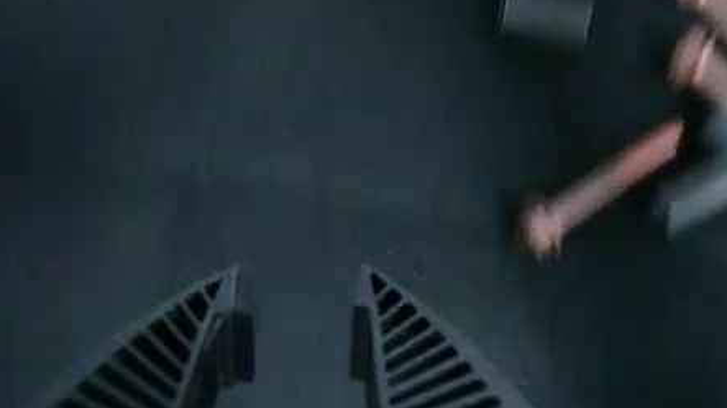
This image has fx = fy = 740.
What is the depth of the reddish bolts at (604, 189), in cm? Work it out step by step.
True span ~ 7.3 cm
Edge pixels: (520, 239), (678, 146)
Span in the image = sqrt((678 - 520)**2 + (239 - 146)**2) = 183 px
Depth = focal length * true span / span in the image = 740 * 7.3 / 183 = 29.5 cm
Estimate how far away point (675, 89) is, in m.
0.30
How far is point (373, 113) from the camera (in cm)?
30.8
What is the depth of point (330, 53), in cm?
31.6
